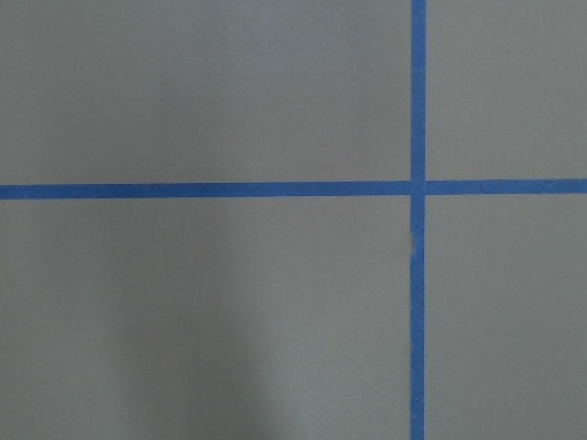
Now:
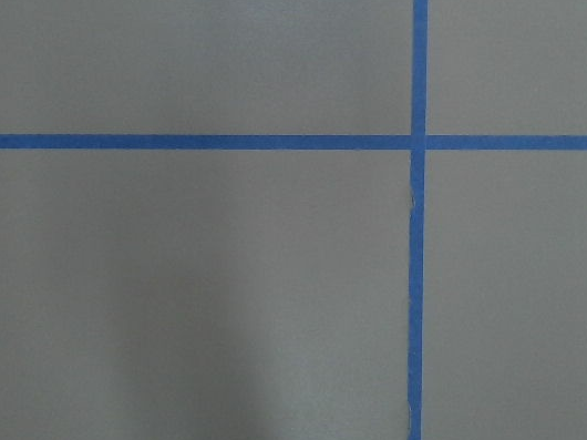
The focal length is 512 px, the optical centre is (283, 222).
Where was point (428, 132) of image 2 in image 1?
[427, 177]
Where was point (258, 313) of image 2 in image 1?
[259, 360]
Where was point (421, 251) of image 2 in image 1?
[422, 296]
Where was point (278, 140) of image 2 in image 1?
[277, 187]
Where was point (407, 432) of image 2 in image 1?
out of view
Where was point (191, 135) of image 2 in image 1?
[189, 183]
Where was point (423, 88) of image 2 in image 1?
[422, 133]
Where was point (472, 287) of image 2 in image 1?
[473, 331]
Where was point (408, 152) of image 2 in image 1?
[407, 197]
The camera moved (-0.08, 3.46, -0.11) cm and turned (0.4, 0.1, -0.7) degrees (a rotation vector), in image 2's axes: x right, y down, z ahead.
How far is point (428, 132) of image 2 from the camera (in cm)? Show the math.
Match in image 1: (427, 177)
Lens distortion: small
Corrected for the turn = (427, 177) rotated by (-0.4, -0.1, 0.7) degrees = (426, 182)
Parallax in y = 182 − 132 = 50 px
Pixels from centre = 182 − 222 = -40 px
Depth = (focal length × move down − pixels from centre × move ahead) / parallax = (512 × 3.46 − (-40) × (-0.11)) / 50 = (1771.52 − 4.4) / 50 = 1767.12 / 50 = 35.3 cm
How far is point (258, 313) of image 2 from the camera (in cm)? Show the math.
Match in image 1: (259, 360)
Lens distortion: small
Corrected for the turn = (259, 360) rotated by (-0.4, -0.1, 0.7) degrees = (256, 364)
Parallax in y = 364 − 313 = 51 px
Pixels from centre = 364 − 222 = 142 px
Depth = (focal length × move down − pixels from centre × move ahead) / parallax = (512 × 3.46 − 142 × (-0.11)) / 51 = (1771.52 − (-15.62)) / 51 = 1787.14 / 51 = 35.0 cm
